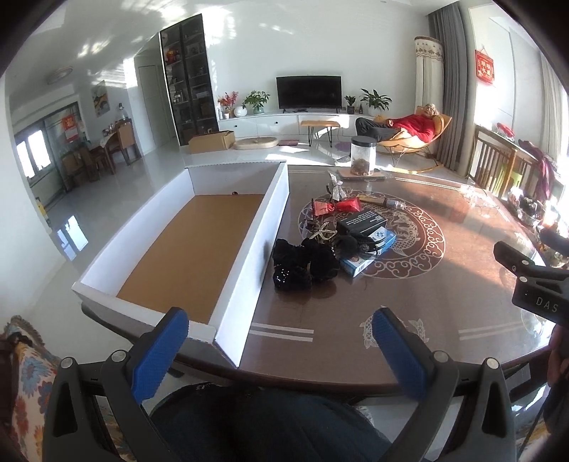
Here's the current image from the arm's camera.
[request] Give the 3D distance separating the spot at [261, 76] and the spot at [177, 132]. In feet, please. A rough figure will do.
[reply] 5ft
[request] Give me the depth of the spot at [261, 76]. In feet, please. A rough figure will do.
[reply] 8ft
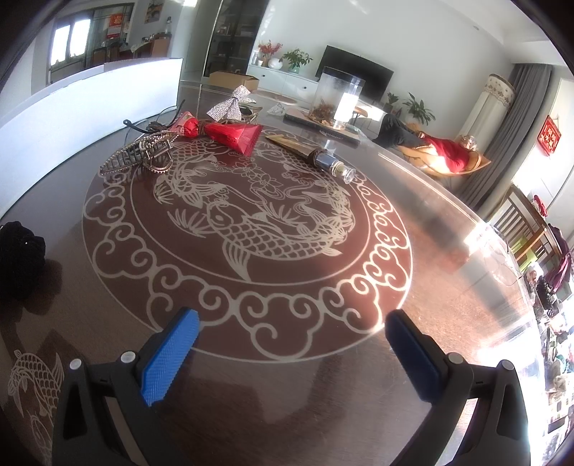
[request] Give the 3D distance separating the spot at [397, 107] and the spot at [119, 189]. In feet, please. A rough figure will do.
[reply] 10ft
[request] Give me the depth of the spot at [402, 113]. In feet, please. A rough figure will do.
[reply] 7ft
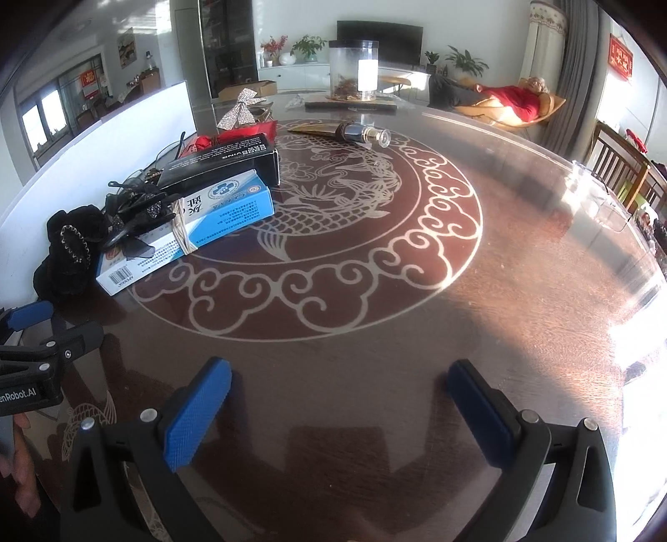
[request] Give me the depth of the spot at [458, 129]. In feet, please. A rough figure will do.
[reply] 1ft
